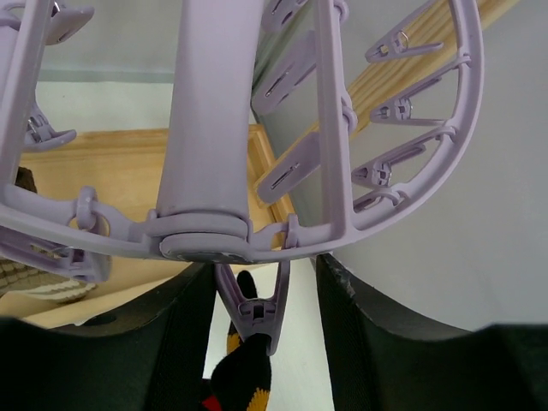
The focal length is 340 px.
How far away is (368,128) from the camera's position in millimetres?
515

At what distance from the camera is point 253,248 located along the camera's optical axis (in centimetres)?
10.6

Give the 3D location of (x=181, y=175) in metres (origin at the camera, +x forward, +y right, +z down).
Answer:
(0.106, -0.029, -0.010)

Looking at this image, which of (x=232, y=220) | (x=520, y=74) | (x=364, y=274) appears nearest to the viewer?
(x=232, y=220)

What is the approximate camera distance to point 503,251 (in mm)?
392

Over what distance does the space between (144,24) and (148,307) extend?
550mm

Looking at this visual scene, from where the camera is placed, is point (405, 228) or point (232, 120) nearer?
point (232, 120)

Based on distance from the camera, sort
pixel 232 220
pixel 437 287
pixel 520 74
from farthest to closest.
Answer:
1. pixel 437 287
2. pixel 520 74
3. pixel 232 220

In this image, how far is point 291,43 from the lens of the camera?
61.9 cm

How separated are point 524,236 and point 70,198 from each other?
0.565 m

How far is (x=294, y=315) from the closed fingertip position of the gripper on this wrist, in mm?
427

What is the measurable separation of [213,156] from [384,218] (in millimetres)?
67

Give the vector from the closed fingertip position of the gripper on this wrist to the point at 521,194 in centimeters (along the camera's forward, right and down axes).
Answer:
(21.8, 27.7, -3.5)

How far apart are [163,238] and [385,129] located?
454mm

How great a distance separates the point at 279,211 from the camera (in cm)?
56.8

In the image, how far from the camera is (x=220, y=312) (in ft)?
1.616

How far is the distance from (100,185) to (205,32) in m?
0.427

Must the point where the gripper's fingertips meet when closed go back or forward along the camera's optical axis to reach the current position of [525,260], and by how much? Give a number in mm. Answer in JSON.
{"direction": "forward", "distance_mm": 227}

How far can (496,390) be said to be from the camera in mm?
37

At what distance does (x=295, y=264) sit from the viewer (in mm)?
584

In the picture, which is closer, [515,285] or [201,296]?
[201,296]

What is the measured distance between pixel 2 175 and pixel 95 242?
0.034m

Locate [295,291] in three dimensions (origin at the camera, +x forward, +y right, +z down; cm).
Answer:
(56.3, 3.7, 14.0)

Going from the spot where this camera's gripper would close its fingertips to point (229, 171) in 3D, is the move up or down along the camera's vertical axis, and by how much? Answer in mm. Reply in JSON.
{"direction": "up", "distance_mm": 32}

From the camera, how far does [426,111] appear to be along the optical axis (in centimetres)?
43.6

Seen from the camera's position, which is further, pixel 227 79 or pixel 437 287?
pixel 437 287

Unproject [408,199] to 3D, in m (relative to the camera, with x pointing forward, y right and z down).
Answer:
(0.130, 0.053, -0.003)
